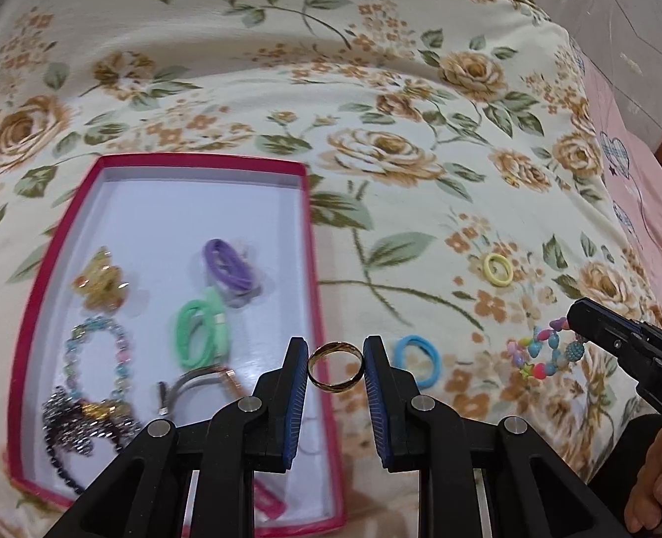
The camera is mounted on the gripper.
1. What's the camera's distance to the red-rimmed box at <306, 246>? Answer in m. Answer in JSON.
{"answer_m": 0.232}
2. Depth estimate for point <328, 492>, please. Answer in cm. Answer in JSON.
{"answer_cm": 14.5}
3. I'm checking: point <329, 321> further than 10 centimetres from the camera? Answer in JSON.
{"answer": true}
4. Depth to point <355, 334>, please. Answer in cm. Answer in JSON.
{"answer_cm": 21.5}
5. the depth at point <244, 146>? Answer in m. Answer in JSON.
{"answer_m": 0.315}
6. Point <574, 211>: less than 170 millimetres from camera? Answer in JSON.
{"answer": false}
